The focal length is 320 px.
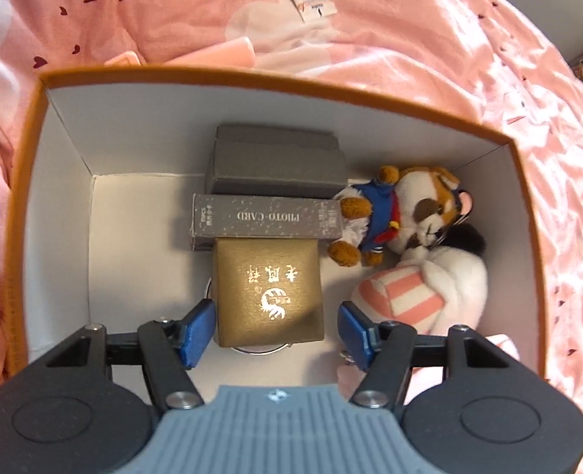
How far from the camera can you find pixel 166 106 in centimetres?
13.8

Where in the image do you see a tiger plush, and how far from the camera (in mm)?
[407, 212], 218 mm

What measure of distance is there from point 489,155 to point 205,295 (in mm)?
236

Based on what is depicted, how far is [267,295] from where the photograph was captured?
16.8cm

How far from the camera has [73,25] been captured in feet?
0.59

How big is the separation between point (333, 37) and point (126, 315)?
0.968 feet

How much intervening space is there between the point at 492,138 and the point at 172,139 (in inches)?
8.33

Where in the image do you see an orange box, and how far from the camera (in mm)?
[27, 199], 97 mm

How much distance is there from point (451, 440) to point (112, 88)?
0.17m

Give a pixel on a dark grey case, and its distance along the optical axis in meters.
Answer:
(275, 166), 0.165 meters

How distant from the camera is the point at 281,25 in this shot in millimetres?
243

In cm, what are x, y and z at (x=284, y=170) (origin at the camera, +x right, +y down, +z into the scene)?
(-0.4, -3.5, 16.6)

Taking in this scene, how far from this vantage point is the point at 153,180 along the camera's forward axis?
0.696ft

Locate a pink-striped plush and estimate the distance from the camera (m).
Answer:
[424,285], 0.189 m

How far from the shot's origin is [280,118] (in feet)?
0.53

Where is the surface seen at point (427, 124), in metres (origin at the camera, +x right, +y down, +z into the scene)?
(0.082, -0.067, 0.173)

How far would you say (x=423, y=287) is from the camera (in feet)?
0.61

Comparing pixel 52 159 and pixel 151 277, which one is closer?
pixel 52 159

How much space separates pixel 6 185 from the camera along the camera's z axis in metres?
0.13

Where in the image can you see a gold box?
[268, 290]

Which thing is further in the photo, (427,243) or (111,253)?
(427,243)

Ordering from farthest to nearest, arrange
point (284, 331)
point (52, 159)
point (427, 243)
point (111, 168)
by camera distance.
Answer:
point (427, 243)
point (111, 168)
point (284, 331)
point (52, 159)
